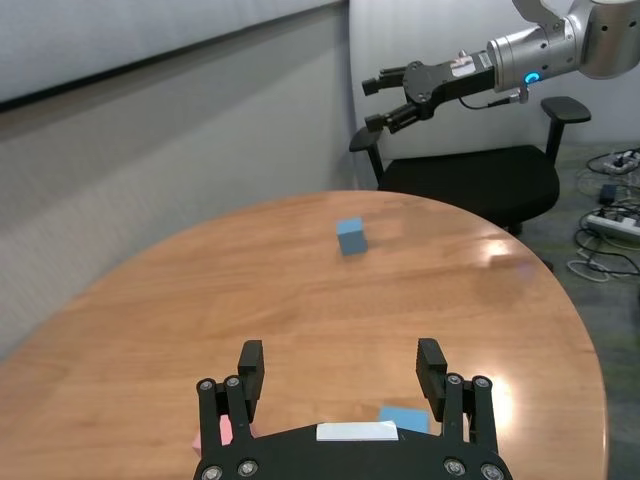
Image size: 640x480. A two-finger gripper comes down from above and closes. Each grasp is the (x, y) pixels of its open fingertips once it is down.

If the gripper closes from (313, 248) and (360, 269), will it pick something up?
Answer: No

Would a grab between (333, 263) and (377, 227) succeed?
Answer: Yes

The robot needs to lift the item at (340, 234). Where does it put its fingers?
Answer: [[332, 246], [374, 238]]

